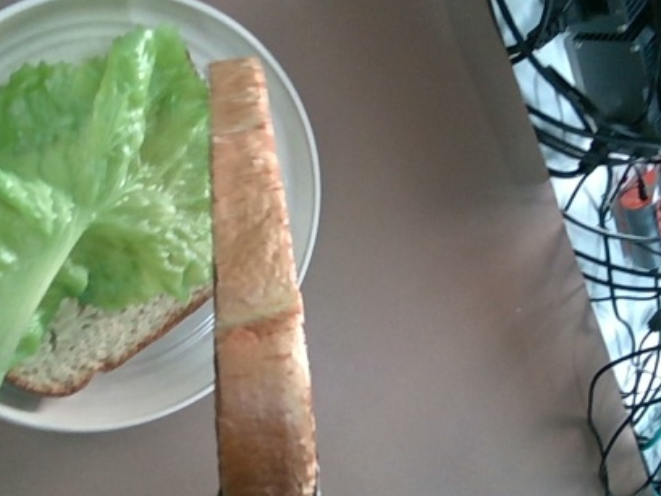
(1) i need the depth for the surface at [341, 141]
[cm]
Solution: 36.9 centimeters, roughly.
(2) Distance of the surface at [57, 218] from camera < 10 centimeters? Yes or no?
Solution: No.
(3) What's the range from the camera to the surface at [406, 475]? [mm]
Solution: Maybe 507 millimeters.
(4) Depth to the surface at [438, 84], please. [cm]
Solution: It's about 40.7 centimeters away.
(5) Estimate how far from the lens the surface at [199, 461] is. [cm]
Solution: The surface at [199, 461] sits about 36.6 centimeters away.
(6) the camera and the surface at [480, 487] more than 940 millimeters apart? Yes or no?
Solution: No.
